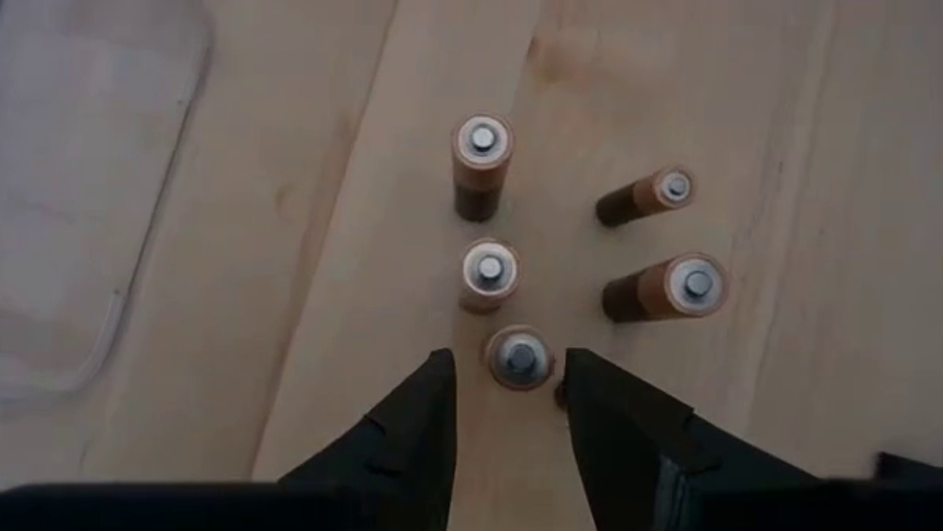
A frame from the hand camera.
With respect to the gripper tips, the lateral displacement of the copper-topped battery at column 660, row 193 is 36 mm to the right.
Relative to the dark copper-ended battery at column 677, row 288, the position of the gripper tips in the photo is lower.
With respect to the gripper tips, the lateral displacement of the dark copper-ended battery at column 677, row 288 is 36 mm to the right.
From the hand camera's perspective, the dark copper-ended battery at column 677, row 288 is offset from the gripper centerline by 19 mm up.
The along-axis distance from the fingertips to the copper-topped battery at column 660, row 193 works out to 19 mm.
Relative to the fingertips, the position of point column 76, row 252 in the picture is higher.
